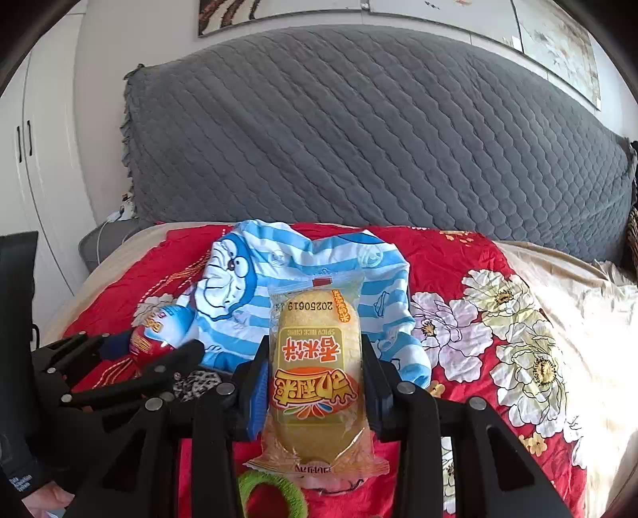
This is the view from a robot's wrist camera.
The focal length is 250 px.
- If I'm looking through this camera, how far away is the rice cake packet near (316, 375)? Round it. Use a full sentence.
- The rice cake packet near (316, 375) appears at a camera distance of 0.09 m.
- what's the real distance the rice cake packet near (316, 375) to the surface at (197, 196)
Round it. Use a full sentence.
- The rice cake packet near (316, 375) and the surface at (197, 196) sit about 0.70 m from each other.
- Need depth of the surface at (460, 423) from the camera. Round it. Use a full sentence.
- The scene depth at the surface at (460, 423) is 0.06 m.
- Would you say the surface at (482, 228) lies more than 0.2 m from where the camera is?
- Yes.
